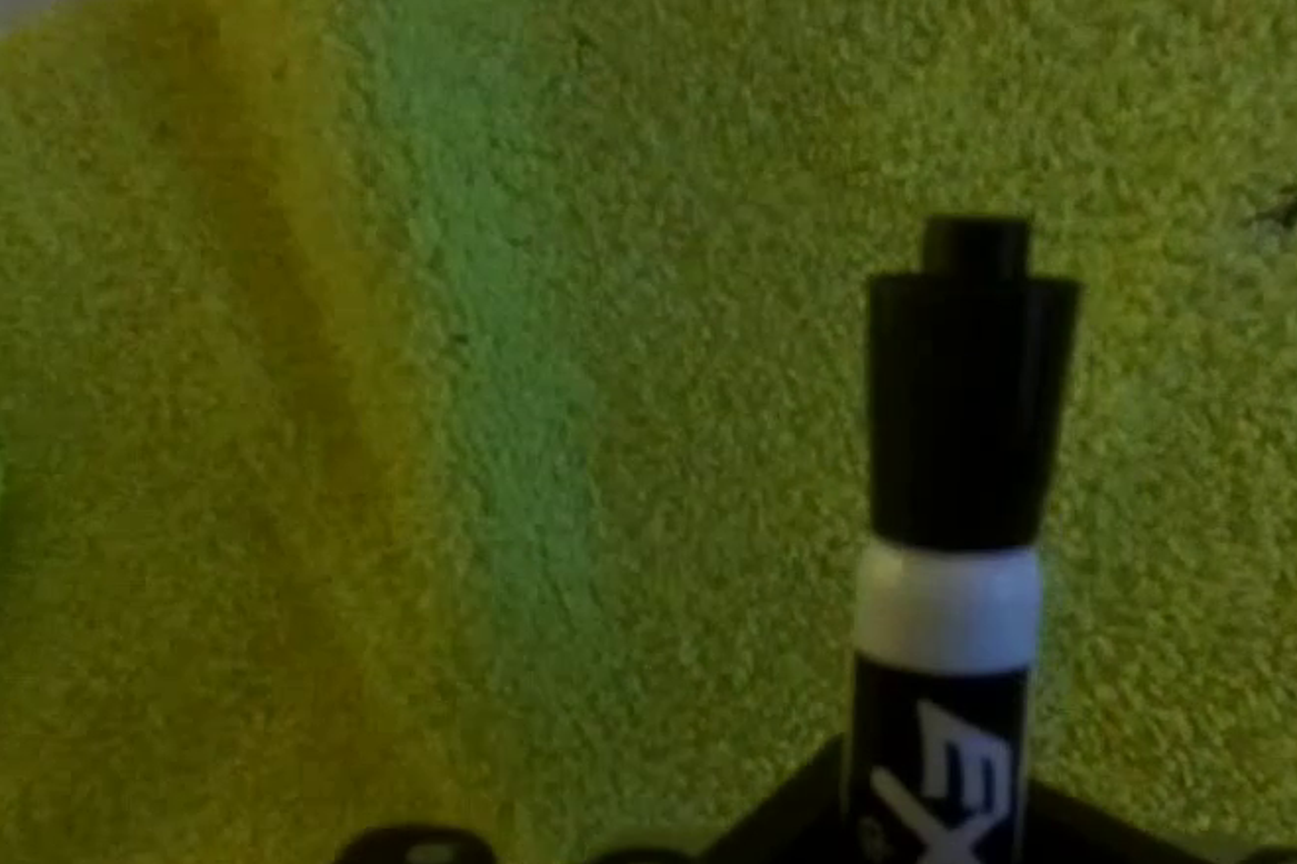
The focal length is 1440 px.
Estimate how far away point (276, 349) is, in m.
0.20
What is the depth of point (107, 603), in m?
0.21
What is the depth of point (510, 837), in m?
0.20
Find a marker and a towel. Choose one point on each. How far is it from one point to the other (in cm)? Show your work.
Marker: pixel (973, 319), depth ≈ 12.1 cm
Towel: pixel (359, 245), depth ≈ 19.1 cm
Offset across the image ≈ 6.8 cm
Depth offset = 19.1 − 12.1 = 7.0 cm
Distance = √(offset across the image² + depth offset²) = √(6.8² + 7.0²) = 9.8 cm
